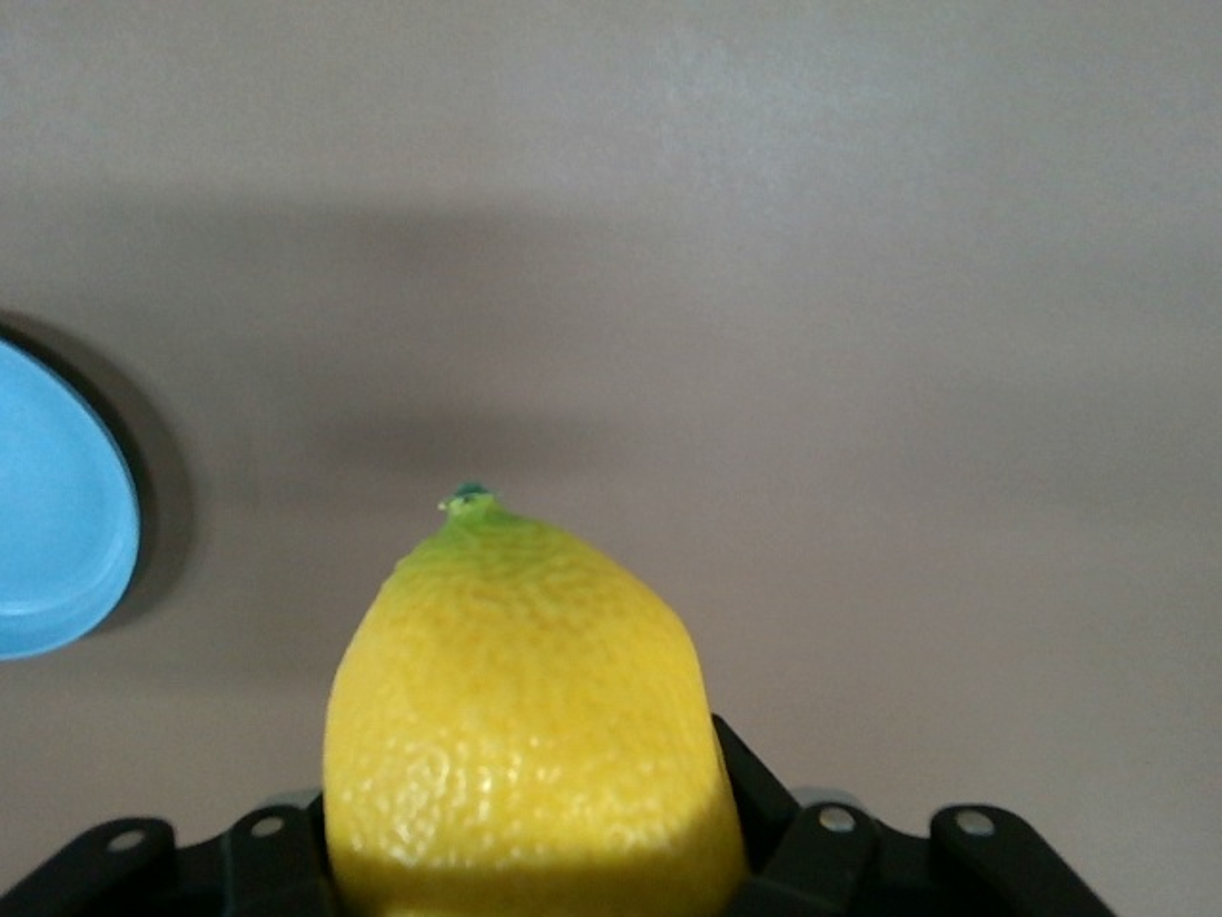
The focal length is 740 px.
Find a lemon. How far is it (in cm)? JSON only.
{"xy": [524, 765], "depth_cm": 9.4}
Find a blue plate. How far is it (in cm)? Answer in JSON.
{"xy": [69, 507], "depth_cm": 39.8}
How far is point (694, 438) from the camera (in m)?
0.41
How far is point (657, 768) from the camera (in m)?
0.10
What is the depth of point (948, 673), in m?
0.47
